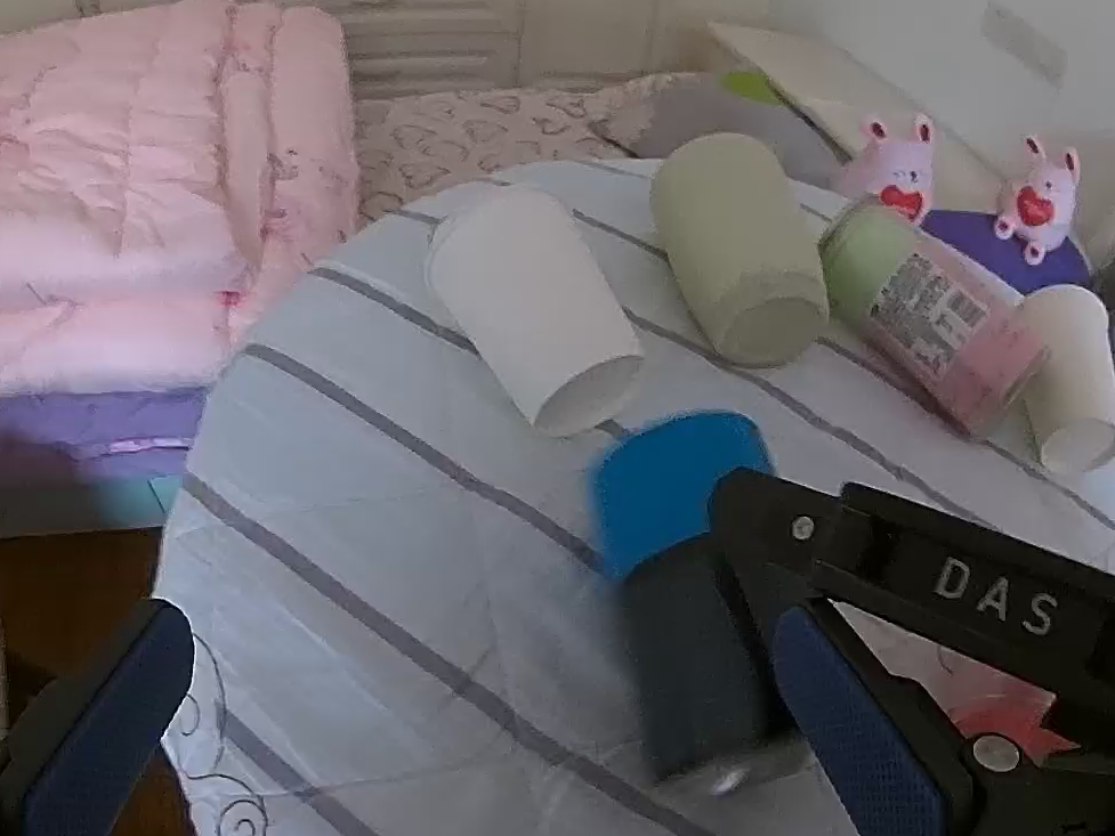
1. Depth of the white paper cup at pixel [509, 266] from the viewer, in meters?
0.272 m
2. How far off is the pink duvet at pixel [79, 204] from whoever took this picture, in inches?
26.8 in
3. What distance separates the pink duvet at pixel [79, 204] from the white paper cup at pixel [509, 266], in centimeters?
64.1 cm
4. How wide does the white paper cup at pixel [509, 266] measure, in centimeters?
6.0 cm
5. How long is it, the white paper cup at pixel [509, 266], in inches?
4.0 in
